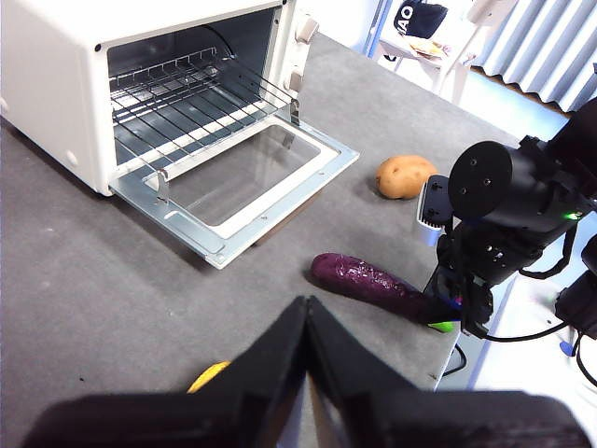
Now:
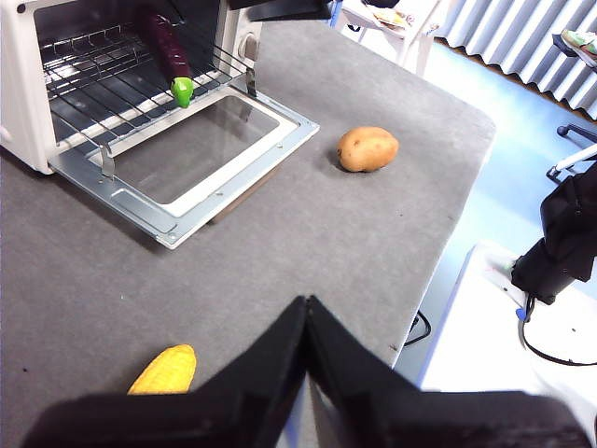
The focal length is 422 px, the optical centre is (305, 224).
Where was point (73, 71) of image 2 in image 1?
[133, 101]
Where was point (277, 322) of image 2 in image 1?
on the gripper
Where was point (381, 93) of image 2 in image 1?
[419, 122]
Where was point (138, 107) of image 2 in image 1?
[191, 135]
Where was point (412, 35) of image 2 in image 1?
[449, 64]
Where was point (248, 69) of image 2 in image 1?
[292, 100]
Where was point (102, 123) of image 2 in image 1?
[158, 149]
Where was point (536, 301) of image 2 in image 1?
[581, 334]
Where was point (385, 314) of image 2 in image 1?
[424, 341]
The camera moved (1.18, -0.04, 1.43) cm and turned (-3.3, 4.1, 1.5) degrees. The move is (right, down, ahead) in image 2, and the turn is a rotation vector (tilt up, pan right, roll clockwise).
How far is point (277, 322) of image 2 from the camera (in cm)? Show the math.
Same point in image 1: it moves with the camera, so can't triangulate
Estimated depth ≈ 10.9 cm
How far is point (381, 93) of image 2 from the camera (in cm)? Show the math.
Same point in image 1: (419, 122)
Lens distortion: small
With the camera's turn undone = (419, 122) rotated by (3.3, -4.1, -1.5) degrees = (386, 95)
Disparity in x = 386 − 381 = 5 px, too small to triangulate
Estimated depth ≈ 79.4 cm
